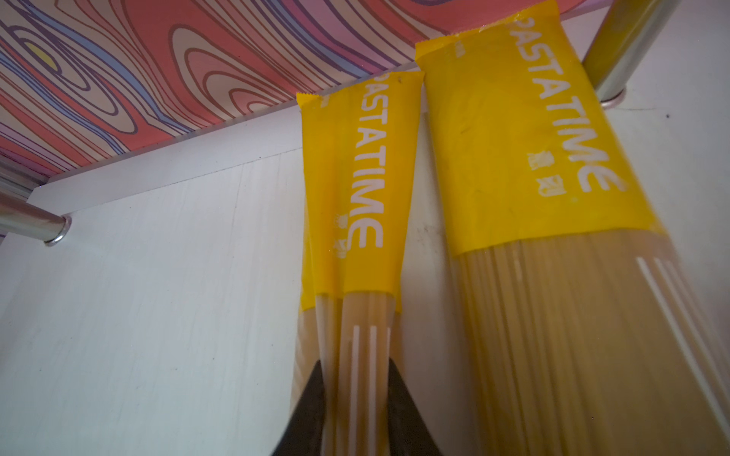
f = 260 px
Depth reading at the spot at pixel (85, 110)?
About 38.4 centimeters.

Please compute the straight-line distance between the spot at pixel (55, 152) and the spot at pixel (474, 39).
I get 66.3 centimeters.

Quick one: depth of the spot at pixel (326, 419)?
It's about 7.8 centimeters away.

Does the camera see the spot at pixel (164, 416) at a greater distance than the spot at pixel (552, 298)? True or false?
true

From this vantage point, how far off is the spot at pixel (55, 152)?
About 44.8 centimeters.

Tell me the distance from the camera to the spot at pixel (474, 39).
I'd estimate 16.6 centimeters.

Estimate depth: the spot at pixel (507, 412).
Looks like 8.7 centimeters.

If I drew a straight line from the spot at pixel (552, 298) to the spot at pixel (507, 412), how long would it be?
I get 4.0 centimeters.

